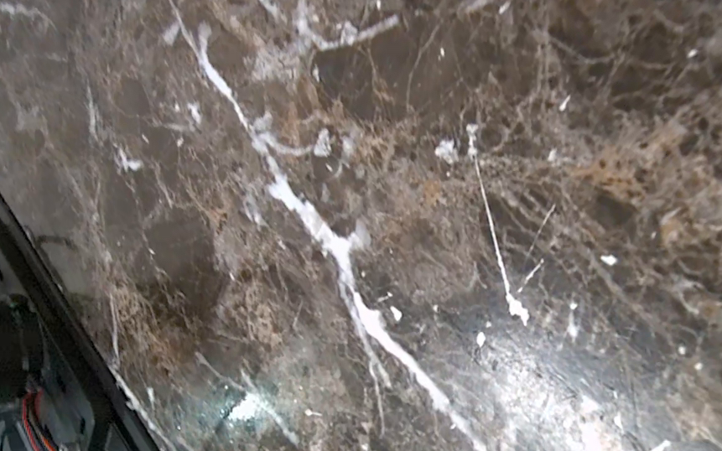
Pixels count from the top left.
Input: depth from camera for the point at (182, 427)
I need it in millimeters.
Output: 313
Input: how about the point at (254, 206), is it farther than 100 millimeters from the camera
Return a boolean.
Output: True
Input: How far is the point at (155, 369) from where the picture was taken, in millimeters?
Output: 333
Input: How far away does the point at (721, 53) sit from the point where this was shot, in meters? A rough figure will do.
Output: 0.13
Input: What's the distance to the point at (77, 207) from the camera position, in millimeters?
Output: 403
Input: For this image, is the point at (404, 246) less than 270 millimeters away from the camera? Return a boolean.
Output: True
